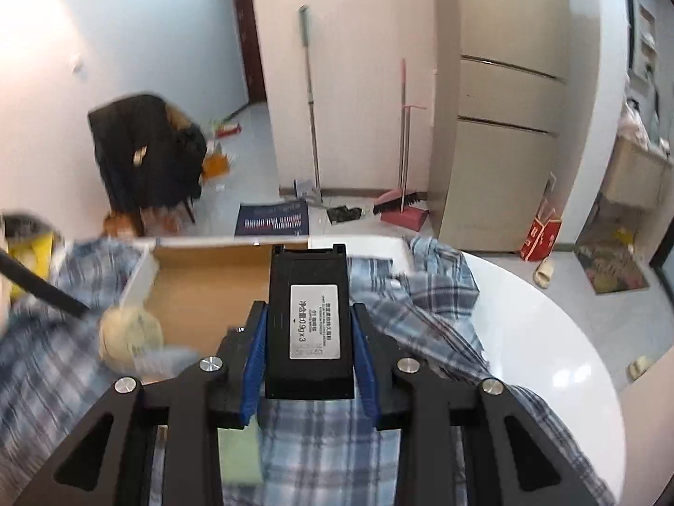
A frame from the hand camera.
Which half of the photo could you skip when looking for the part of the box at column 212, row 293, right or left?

Right.

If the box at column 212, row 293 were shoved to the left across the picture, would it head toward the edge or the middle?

The edge.

